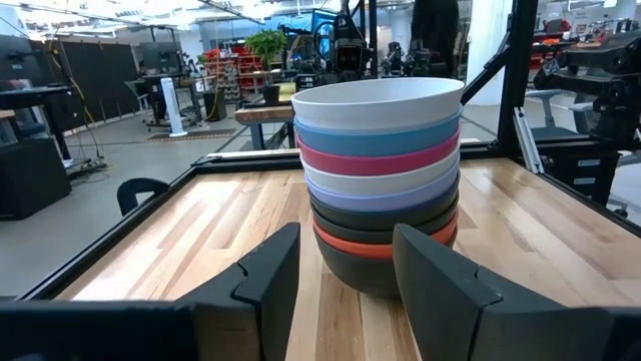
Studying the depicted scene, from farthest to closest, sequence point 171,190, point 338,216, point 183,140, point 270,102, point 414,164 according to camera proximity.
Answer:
1. point 183,140
2. point 270,102
3. point 171,190
4. point 338,216
5. point 414,164

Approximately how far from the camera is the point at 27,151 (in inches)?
117.55

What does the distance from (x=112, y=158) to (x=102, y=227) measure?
7.895 ft

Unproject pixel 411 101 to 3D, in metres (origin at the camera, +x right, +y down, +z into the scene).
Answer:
(0.063, -0.058, 0.231)

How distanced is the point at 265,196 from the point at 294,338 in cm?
36.8

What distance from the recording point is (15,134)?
3399 millimetres

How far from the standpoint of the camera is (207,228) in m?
0.53

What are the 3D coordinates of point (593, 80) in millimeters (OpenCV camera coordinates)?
(645, -244, 764)

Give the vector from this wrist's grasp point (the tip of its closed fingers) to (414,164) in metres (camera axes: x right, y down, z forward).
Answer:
(0.061, -0.033, 0.143)

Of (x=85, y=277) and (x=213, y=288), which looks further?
(x=85, y=277)

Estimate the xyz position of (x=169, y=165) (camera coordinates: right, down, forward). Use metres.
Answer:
(-1.907, -0.219, 4.034)

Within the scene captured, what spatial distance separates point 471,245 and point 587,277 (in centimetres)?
12.2

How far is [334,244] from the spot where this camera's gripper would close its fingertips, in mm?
187

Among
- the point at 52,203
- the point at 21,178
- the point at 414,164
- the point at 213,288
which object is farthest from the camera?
the point at 52,203

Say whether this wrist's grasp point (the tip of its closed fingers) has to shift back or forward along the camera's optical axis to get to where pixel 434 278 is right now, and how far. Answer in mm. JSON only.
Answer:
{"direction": "back", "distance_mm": 36}

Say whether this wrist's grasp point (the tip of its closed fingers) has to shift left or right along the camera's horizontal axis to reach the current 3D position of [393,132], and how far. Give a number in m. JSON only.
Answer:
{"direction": "right", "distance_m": 0.042}

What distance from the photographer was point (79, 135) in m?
5.15

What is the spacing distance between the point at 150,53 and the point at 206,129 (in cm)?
153.5

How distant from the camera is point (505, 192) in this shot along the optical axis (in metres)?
0.57

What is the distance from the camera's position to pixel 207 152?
445.0cm

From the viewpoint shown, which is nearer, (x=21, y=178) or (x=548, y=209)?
(x=548, y=209)

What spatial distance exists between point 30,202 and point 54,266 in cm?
131.9

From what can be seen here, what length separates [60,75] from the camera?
160.49 inches

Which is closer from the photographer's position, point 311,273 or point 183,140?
point 311,273

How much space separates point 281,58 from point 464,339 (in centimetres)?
226.6

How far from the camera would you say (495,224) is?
473 millimetres

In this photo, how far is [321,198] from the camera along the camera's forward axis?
0.935ft
